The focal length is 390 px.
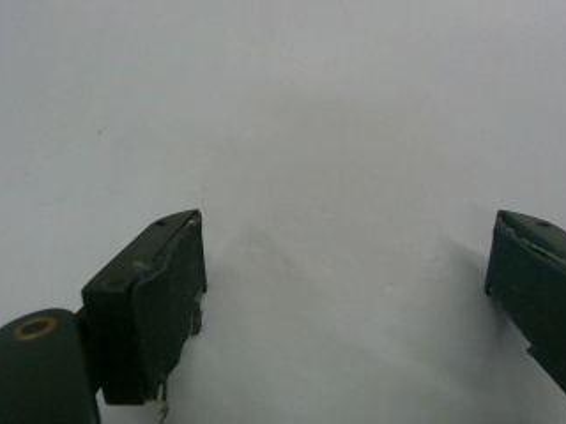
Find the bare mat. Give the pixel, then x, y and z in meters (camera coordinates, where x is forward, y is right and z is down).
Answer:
(321,106), at (0.147, 0.015, -0.040)

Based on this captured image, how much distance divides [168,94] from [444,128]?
10.6 cm

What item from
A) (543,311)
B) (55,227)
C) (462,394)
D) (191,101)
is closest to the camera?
(543,311)

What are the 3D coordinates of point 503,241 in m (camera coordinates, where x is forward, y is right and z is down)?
(0.084, 0.051, 0.007)

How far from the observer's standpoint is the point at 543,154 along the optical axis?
0.438ft

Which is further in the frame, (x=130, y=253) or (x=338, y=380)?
(x=338, y=380)

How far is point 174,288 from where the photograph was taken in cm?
7.8

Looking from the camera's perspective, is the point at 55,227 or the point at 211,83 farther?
the point at 211,83

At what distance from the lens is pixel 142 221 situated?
0.127m

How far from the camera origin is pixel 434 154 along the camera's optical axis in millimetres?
135

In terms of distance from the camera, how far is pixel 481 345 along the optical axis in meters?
0.105

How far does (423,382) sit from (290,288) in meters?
0.045

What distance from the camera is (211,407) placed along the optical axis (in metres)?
0.101

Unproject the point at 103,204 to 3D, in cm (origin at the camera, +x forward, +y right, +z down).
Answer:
(13.0, -5.8, -0.3)

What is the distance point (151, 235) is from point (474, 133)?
0.120m

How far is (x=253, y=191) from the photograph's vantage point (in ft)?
0.428

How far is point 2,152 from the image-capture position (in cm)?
14.1

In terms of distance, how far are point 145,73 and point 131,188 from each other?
0.054 m
